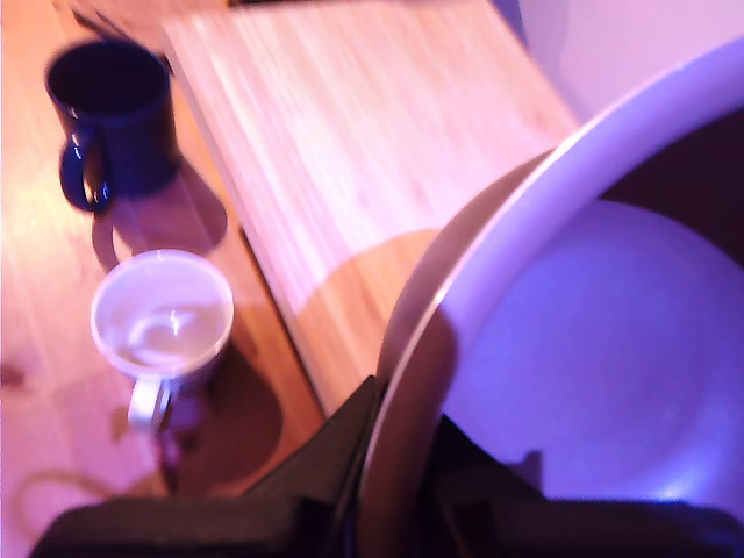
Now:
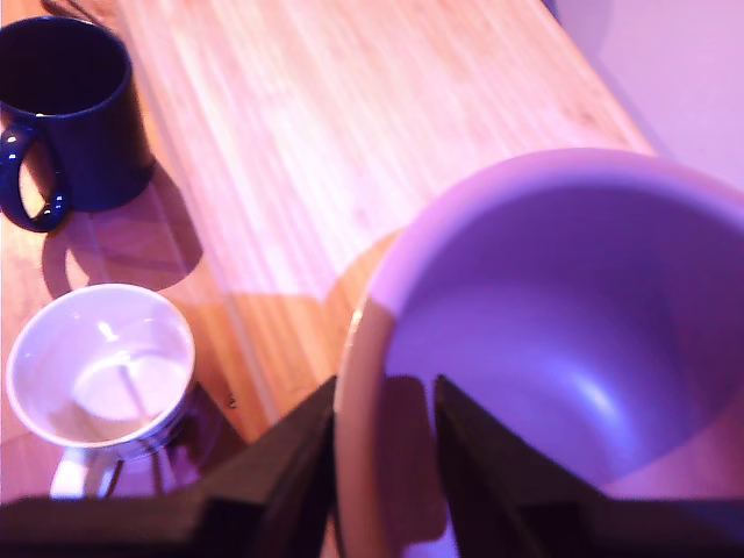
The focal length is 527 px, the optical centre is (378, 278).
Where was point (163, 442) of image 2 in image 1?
[205, 378]
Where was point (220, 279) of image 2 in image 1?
[259, 248]
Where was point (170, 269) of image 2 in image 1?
[199, 244]
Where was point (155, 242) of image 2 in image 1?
[185, 223]
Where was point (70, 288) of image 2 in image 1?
[118, 261]
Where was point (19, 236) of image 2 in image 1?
[72, 216]
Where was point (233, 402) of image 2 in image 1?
[255, 350]
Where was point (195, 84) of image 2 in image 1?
[230, 96]
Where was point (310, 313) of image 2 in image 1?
[327, 273]
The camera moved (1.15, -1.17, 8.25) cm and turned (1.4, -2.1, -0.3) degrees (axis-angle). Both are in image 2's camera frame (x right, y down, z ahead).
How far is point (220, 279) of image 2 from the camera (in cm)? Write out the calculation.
Same point in image 1: (259, 248)
Lens distortion: small
With the camera's turn undone = (259, 248) rotated by (-1.4, 2.1, 0.3) degrees = (279, 261)
Disparity in x = 279 - 220 = 59 px
Pixels from centre = 279 - 378 = -99 px
Depth = (focal length * move right - pixels from centre * move ahead) / disparity = (527 * 1.15 - (-99) * 8.25) / 59 = (606.05 - (-816.75)) / 59 = 1422.8 / 59 = 24.1 cm
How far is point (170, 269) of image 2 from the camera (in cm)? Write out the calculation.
Same point in image 1: (199, 244)
Lens distortion: small
With the camera's turn undone = (199, 244) rotated by (-1.4, 2.1, 0.3) degrees = (221, 256)
Disparity in x = 221 - 170 = 51 px
Pixels from centre = 221 - 378 = -157 px
Depth = (focal length * move right - pixels from centre * move ahead) / disparity = (527 * 1.15 - (-157) * 8.25) / 51 = (606.05 - (-1295.25)) / 51 = 1901.3 / 51 = 37.3 cm
